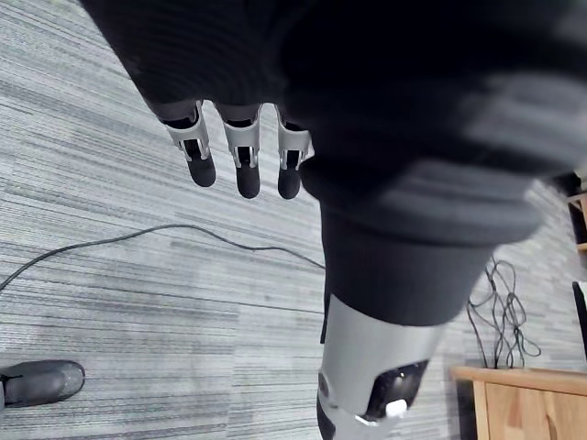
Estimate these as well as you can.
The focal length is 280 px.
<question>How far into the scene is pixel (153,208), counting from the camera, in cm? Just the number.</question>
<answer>61.2</answer>
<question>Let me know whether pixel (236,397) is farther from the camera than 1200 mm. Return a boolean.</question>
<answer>False</answer>
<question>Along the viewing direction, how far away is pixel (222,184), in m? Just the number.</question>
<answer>0.711</answer>
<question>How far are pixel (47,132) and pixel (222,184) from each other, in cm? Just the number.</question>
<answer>35.1</answer>
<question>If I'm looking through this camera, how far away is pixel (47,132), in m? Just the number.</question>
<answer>0.544</answer>
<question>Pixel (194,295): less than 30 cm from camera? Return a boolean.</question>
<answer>False</answer>
